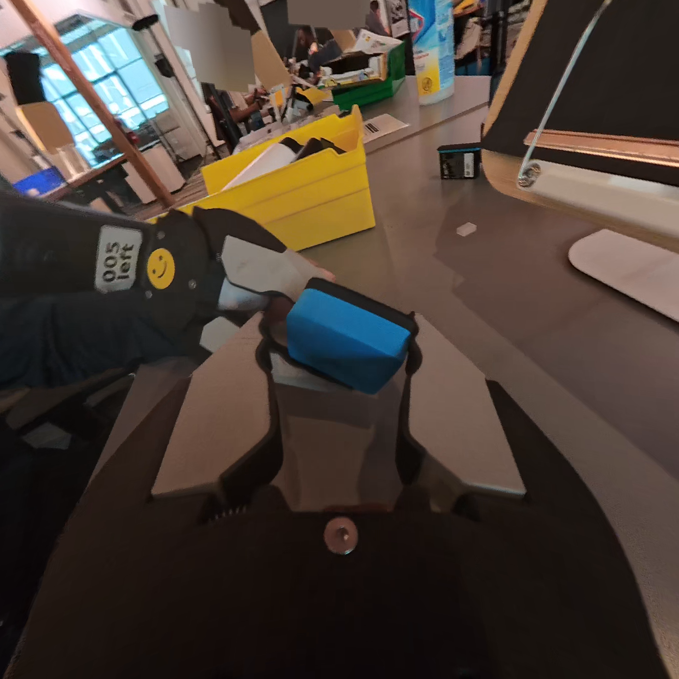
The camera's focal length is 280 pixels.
Prompt: i need the depth for the spot at pixel (385, 209)
Response: 0.397 meters

Prompt: camera-to-yellow bin at (294, 198) minus camera-to-grey table at (496, 279)?
Response: 0.090 meters

Prompt: How far from the camera would you say the spot at pixel (362, 262) is?
Response: 0.323 meters

Prompt: The spot at pixel (633, 149) vs the spot at pixel (157, 344), which is nearer the lens?
Response: the spot at pixel (633, 149)

Prompt: What's the range from the camera to the spot at pixel (290, 109)?
Response: 1.247 meters

Prompt: Which one is deeper in the image, the spot at pixel (616, 142) or the spot at pixel (492, 113)?
Response: the spot at pixel (492, 113)

